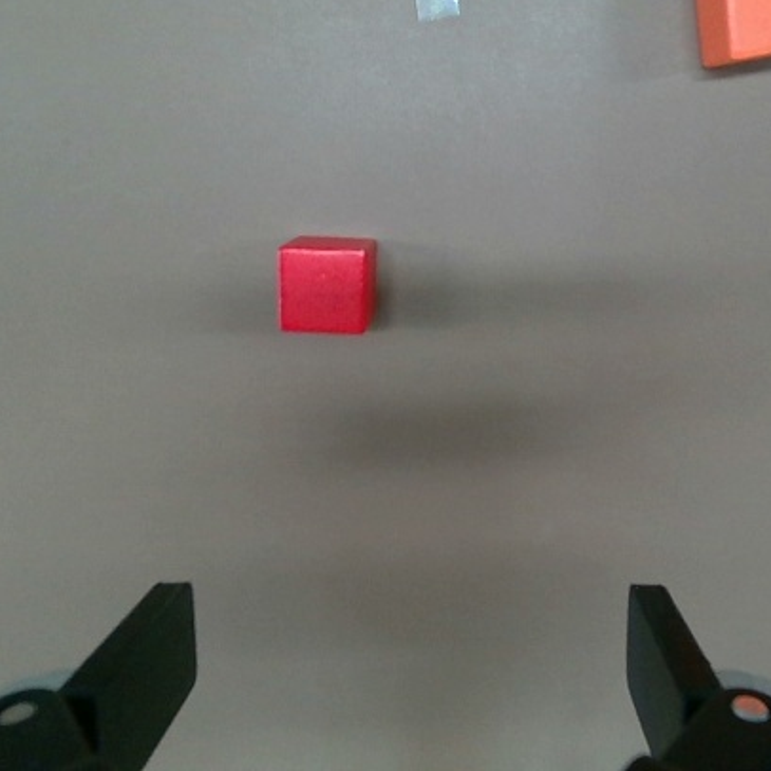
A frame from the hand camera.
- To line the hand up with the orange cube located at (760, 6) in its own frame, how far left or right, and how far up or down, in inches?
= right: 6, then up: 8
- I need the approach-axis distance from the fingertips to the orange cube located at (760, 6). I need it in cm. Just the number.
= 23
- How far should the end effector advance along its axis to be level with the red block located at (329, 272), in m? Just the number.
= 0.25
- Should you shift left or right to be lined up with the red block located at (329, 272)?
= left
